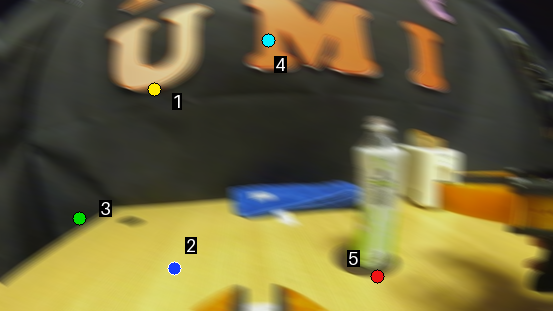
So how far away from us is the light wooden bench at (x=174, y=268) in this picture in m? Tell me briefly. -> Roughly 0.296 m.
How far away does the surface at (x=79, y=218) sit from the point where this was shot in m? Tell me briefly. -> 0.514 m from the camera.
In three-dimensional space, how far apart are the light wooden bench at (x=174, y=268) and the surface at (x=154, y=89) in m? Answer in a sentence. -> That's roughly 0.551 m.
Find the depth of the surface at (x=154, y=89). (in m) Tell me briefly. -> 0.572 m.
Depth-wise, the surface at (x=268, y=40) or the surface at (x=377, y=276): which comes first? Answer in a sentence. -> The surface at (x=377, y=276) is nearer.
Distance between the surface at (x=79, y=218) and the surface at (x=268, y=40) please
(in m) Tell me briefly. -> About 0.873 m apart.
